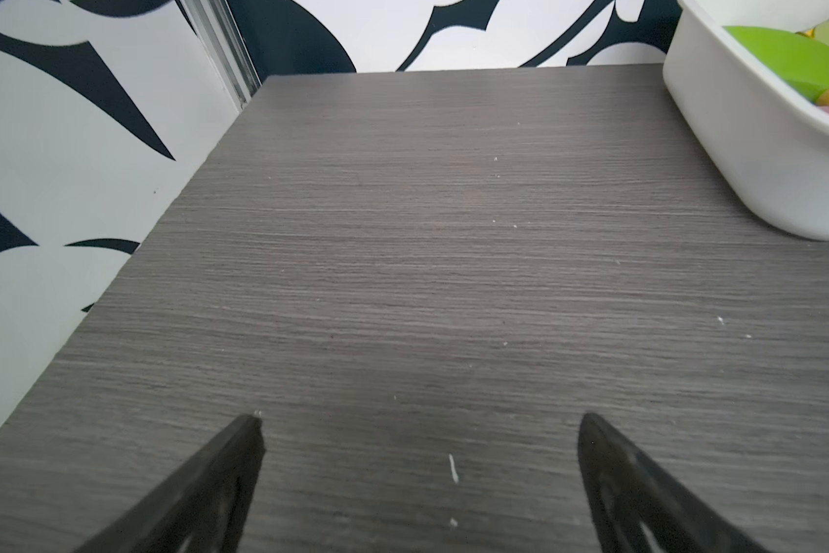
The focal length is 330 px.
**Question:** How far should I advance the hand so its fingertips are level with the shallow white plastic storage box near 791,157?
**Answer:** I'd say 11.1 cm.

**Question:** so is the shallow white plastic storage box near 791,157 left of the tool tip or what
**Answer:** No

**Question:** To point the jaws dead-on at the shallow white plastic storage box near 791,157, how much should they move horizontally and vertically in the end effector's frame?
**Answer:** It's 20.0 cm to the right and 5.1 cm up.

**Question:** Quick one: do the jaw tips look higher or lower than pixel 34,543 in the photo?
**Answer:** In the photo, the jaw tips appear higher than pixel 34,543.

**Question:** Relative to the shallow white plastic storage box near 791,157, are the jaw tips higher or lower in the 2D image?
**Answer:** In the 2D image, the jaw tips appear lower than the shallow white plastic storage box near 791,157.

